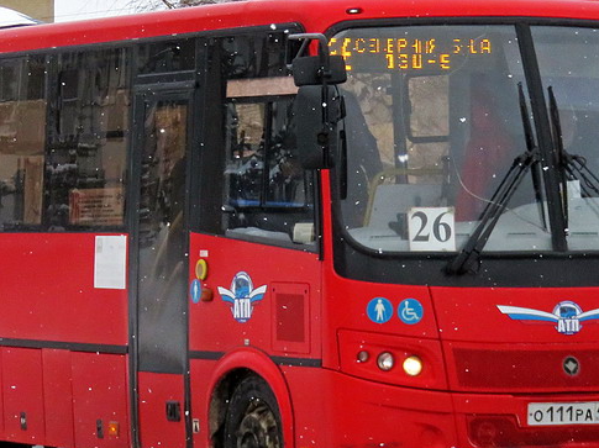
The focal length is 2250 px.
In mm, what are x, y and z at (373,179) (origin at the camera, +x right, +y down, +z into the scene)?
(361, -217, 10949)

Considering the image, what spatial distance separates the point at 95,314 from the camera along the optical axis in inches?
514

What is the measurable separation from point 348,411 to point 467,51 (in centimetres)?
195

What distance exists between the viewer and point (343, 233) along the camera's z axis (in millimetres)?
10856

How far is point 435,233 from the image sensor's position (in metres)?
10.9

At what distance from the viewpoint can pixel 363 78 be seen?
36.3 feet

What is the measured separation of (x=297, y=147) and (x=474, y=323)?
48.7 inches

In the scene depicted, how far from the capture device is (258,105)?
38.2ft

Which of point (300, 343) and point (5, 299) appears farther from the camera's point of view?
point (5, 299)

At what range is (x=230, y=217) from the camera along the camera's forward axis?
11786mm

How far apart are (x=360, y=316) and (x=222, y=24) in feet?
6.73

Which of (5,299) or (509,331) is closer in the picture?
(509,331)

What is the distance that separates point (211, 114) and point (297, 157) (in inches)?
40.5

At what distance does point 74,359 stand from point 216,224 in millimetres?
1842

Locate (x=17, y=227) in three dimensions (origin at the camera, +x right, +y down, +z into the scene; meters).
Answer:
(-1.74, 0.02, 13.90)

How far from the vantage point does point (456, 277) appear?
35.6 feet

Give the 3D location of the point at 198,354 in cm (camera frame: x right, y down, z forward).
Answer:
(-54, 70, 1201)

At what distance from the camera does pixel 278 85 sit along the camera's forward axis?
11.5 m

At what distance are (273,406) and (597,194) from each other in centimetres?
193

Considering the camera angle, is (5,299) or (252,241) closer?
(252,241)

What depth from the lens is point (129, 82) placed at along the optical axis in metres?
12.9
